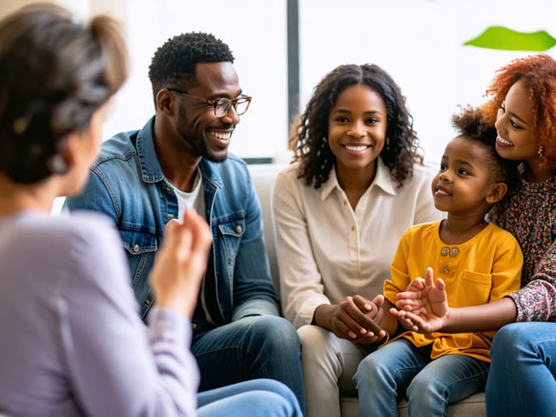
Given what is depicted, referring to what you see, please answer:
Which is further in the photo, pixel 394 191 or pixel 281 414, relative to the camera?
pixel 394 191

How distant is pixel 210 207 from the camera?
2.08 meters

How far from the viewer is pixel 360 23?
459cm

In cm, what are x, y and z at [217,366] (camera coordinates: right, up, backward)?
(-15, -38, -188)

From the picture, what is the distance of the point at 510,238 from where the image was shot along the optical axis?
1.89 m

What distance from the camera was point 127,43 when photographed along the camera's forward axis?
946 mm

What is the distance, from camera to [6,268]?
79 centimetres

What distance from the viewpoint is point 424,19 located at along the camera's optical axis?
453cm

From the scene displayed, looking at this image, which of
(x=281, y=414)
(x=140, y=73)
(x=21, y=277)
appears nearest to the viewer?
(x=21, y=277)

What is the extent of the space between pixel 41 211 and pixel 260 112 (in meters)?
3.80

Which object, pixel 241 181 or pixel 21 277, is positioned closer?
pixel 21 277

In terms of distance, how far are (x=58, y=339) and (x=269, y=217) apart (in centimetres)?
161

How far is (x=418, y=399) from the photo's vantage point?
1.72 meters

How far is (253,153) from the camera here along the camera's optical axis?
4664mm

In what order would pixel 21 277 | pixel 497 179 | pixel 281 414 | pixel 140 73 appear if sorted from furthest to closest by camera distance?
pixel 140 73 → pixel 497 179 → pixel 281 414 → pixel 21 277

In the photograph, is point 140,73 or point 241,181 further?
point 140,73

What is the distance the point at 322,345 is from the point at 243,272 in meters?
0.36

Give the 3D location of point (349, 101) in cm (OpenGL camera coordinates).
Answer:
(20, 30, -215)

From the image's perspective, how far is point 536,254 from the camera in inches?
73.3

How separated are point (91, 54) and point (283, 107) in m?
3.82

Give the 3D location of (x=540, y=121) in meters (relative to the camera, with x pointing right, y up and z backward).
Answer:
(0.62, 0.21, -1.83)

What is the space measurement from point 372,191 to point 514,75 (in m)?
0.51

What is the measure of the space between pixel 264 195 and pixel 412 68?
2.45 metres
